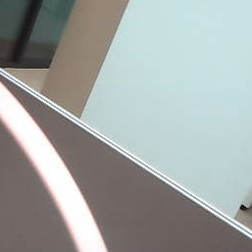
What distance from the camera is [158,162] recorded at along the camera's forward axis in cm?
207.0

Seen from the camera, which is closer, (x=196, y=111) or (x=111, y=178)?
(x=111, y=178)

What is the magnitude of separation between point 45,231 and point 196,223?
218 millimetres

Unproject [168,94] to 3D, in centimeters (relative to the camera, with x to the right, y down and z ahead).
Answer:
(18.4, -13.7, 194.7)

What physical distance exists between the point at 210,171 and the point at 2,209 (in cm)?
162.7

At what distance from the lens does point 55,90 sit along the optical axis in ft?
7.468

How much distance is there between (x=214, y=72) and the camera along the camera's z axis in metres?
1.957

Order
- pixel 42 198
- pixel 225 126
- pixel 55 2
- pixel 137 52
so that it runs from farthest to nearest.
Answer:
pixel 55 2
pixel 225 126
pixel 137 52
pixel 42 198

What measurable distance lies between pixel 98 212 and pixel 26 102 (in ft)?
0.571

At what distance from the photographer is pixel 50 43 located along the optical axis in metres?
4.439

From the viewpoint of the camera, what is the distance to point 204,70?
6.377 feet

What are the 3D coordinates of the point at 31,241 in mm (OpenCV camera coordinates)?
(-130, 160, 620)

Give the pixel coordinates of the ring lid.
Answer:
(48, 164)

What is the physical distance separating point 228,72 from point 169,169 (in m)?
0.520

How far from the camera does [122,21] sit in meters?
1.782

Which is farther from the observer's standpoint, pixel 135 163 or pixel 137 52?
pixel 137 52

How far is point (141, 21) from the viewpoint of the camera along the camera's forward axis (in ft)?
5.903

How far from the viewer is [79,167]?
1.849 ft
